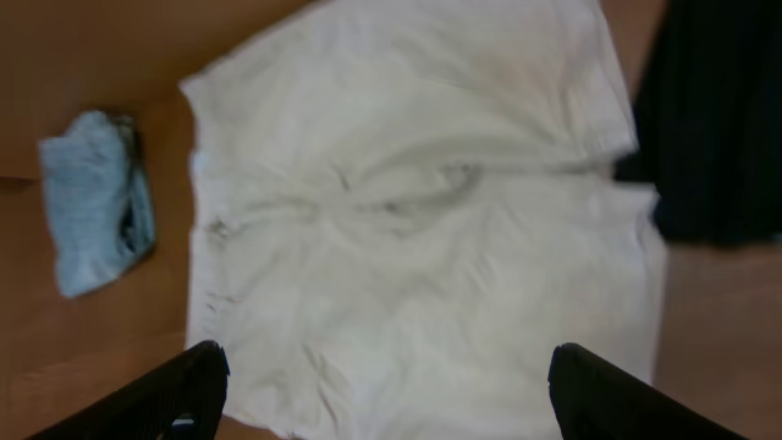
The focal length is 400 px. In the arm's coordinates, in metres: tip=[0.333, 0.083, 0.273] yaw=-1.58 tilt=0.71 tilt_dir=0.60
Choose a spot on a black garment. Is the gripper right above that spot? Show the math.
Black garment: at (706, 157)
Spot straight below the gripper: (532, 299)
Error right in the image ≈ 0.126 m
Error up in the image ≈ 0.106 m
Image right, in the arm's axes = (cos(yaw), sin(yaw)) = (cos(-1.58), sin(-1.58)) = (-0.009, -1.000)
Image up, in the arm's axes = (-sin(yaw), cos(yaw)) = (1.000, -0.009)
Move = error right × image right + error up × image up = 0.126 × (-0.009, -1.000) + 0.106 × (1.000, -0.009) = (0.105, -0.127) m
Target = tip + move = (0.333, 0.083) + (0.105, -0.127) = (0.438, -0.044) m
Distance to move = √(0.105² + (-0.127)²) = 0.165 m
Lined up (within 0.02 m)? 0.165 ≥ 0.02, so no
